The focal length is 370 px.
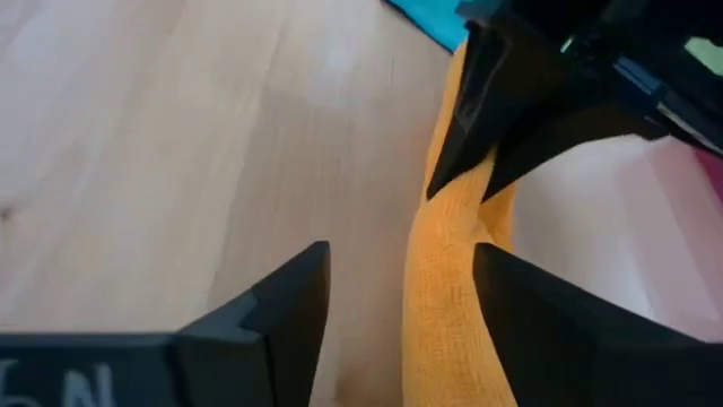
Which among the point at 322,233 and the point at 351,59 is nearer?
the point at 322,233

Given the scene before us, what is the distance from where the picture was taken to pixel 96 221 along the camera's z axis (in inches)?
4.90

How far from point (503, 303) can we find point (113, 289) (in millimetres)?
118

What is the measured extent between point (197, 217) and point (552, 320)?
0.12m

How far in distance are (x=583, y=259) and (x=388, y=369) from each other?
139 millimetres

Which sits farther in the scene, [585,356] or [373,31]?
[373,31]

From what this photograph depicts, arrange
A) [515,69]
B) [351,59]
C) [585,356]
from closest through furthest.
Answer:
1. [585,356]
2. [515,69]
3. [351,59]

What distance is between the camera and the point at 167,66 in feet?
0.54

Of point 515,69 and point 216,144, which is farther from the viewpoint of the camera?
point 216,144

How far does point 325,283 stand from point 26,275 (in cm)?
9.2

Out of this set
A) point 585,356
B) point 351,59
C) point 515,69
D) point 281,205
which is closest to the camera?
point 585,356

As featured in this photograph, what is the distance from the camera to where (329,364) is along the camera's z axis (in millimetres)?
130

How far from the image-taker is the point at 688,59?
0.12m

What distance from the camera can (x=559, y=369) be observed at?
65 mm

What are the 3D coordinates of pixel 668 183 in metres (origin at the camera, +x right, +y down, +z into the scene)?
(0.242, -0.014, 0.284)

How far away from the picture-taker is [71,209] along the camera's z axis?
0.12m

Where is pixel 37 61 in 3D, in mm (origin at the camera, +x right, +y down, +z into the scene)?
(-128, -55, 143)

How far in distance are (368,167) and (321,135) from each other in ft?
0.09

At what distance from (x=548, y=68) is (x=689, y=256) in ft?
0.72

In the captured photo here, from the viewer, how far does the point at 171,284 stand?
0.406ft

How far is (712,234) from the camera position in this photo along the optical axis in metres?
0.27

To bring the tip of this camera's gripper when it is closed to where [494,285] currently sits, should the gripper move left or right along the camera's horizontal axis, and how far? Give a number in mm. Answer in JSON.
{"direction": "right", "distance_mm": 22}

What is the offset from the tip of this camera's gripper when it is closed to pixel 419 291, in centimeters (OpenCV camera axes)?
(1.1, 1.4, 2.6)

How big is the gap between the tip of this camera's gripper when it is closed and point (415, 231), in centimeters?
4.5

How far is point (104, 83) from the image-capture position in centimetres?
14.9

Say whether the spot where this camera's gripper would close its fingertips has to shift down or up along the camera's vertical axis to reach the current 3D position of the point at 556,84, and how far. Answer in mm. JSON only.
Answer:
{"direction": "up", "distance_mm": 60}

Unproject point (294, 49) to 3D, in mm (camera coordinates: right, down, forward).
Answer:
(-37, -84, 200)
